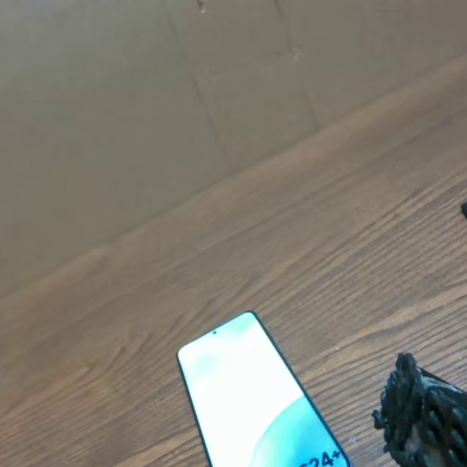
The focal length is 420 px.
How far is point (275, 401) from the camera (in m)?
0.276
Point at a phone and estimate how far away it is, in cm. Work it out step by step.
Pixel: (263, 428)
Endpoints: (204, 444), (300, 385)
Size in pixels = sqrt((300 - 204)**2 + (444 - 385)**2) = 113 px
Real size ~ 7.4 cm
Depth = focal length * real size / size in pixels = 420 * 7.4 / 113 = 27.5 cm
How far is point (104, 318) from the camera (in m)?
0.465
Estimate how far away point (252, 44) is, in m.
0.579
